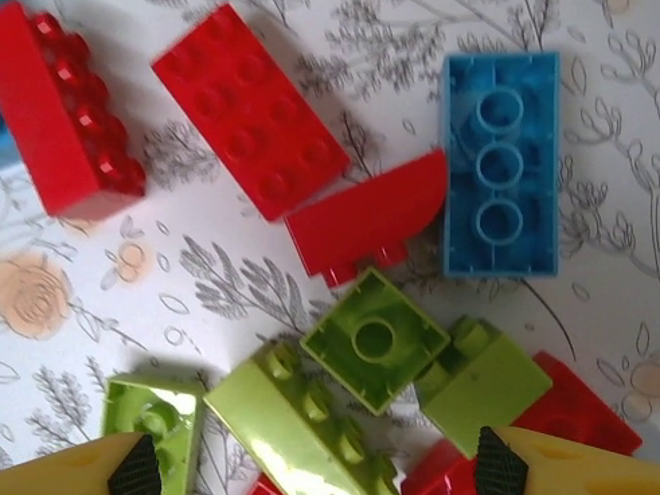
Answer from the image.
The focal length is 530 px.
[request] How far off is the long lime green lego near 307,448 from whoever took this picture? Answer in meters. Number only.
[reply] 0.147
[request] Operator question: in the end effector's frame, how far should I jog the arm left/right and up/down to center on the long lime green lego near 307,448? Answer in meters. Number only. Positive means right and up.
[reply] (-0.002, -0.040)
